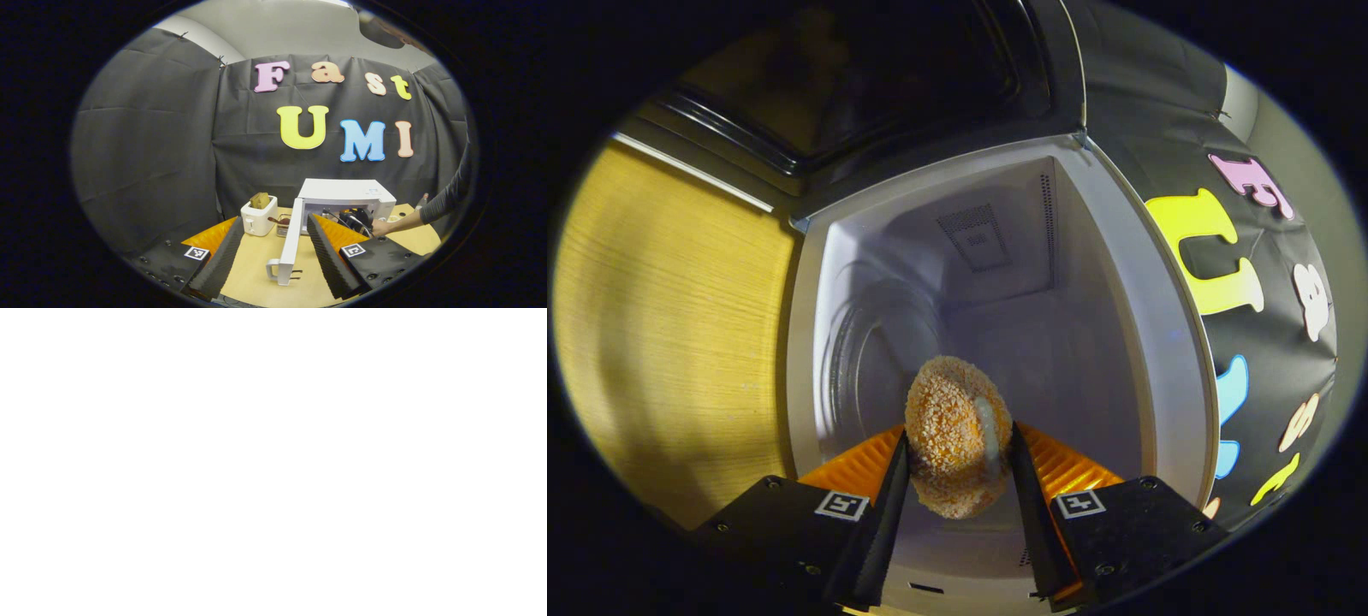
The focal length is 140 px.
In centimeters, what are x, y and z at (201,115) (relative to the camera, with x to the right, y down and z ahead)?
(-50.1, -32.8, 80.8)

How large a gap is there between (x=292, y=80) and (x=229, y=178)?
958 mm

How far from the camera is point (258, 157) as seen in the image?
932mm

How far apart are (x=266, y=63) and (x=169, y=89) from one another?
0.79 m

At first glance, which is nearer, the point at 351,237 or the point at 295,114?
the point at 351,237

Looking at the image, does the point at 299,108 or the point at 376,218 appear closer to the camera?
the point at 376,218

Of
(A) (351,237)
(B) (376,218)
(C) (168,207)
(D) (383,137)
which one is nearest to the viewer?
(A) (351,237)

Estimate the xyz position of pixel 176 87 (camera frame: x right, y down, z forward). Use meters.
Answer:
(-0.613, -0.493, 0.583)

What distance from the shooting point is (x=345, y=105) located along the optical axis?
80.7 cm

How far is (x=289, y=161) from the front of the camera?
90.1 cm

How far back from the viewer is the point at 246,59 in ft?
2.95

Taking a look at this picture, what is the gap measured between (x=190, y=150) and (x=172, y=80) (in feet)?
1.76

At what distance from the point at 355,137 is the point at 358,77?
23.26 inches

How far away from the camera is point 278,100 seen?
2.935ft

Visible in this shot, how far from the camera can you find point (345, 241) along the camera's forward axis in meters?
0.08

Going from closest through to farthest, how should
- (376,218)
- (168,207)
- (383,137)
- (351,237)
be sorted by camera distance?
1. (351,237)
2. (376,218)
3. (168,207)
4. (383,137)

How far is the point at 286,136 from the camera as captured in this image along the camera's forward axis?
89.3 cm

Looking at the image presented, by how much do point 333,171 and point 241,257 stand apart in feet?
2.63

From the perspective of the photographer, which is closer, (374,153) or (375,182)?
(375,182)

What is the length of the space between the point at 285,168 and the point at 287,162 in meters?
0.04

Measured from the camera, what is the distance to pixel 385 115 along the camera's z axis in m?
0.73

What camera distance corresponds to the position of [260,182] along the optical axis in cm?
93.5

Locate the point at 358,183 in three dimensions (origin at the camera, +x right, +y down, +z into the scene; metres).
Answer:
(0.445, 0.161, 0.611)
